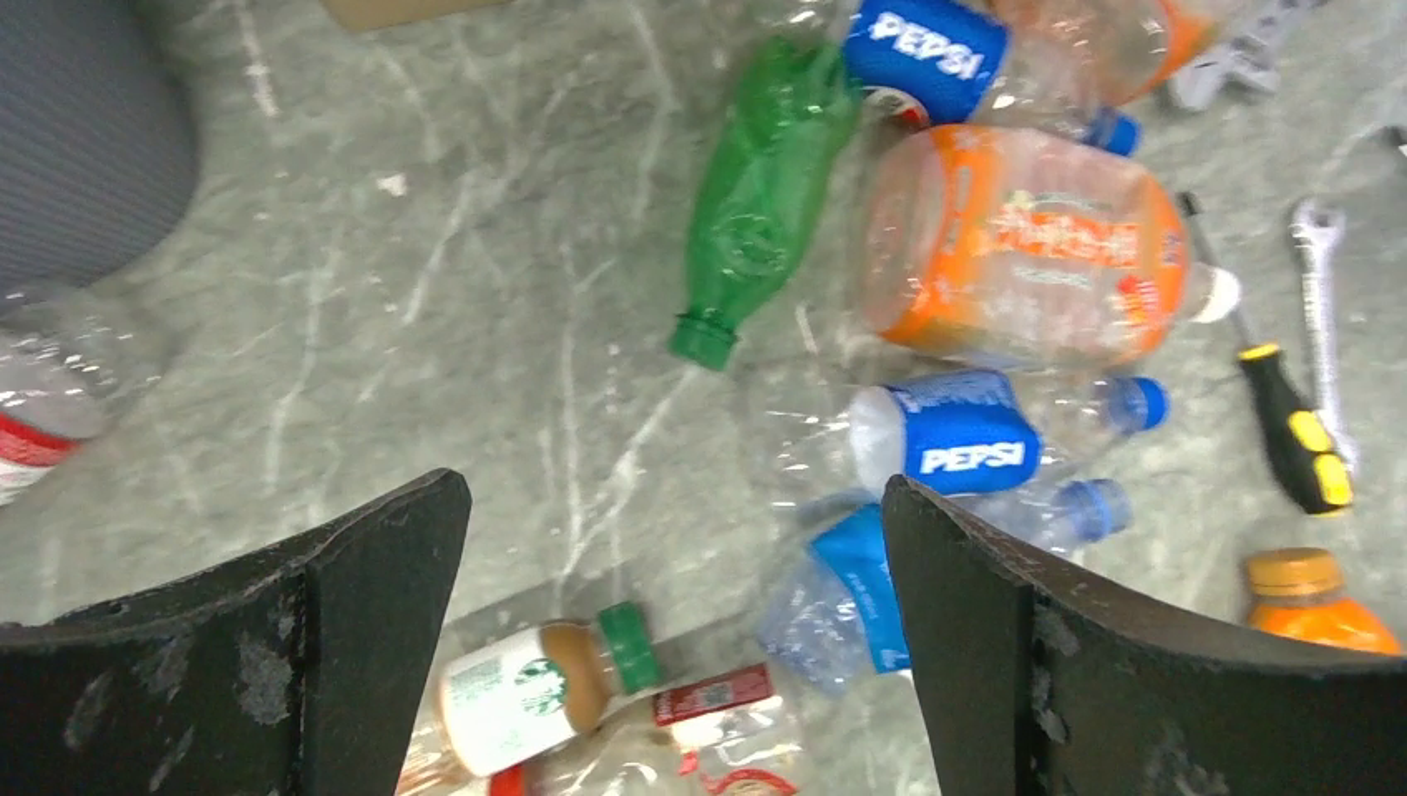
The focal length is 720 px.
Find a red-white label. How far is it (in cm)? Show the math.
Position in the image: (735, 689)
Edge pixels: (654, 712), (769, 679)
Span in pixels = sqrt((769 - 654)^2 + (712 - 679)^2) = 120 px
True span: about 5.4 cm
Distance = focal length * true span / span in pixels = 720 * 5.4 / 120 = 32.4 cm
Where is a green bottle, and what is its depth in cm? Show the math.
Position in the image: (793, 115)
Edge pixels: (694, 360), (823, 43)
Span in pixels = sqrt((823 - 694)^2 + (360 - 43)^2) = 342 px
True span: about 16.0 cm
Distance = focal length * true span / span in pixels = 720 * 16.0 / 342 = 33.7 cm
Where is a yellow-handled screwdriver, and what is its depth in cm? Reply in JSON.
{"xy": [1306, 463], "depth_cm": 39.6}
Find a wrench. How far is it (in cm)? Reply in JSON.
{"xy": [1316, 224], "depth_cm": 43.1}
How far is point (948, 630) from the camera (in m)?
0.11
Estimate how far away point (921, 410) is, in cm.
33.4
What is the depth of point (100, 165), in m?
0.28
